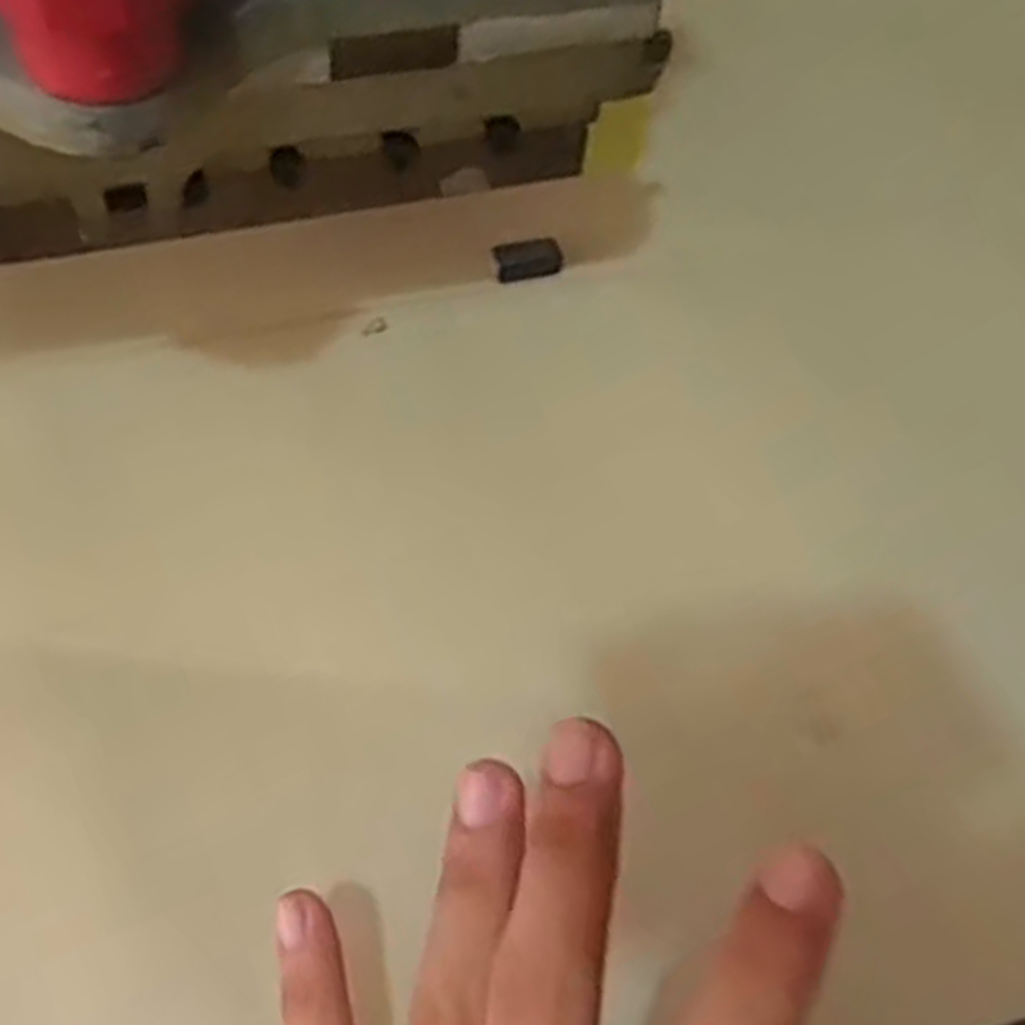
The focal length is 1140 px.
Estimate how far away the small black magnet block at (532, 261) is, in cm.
39.0
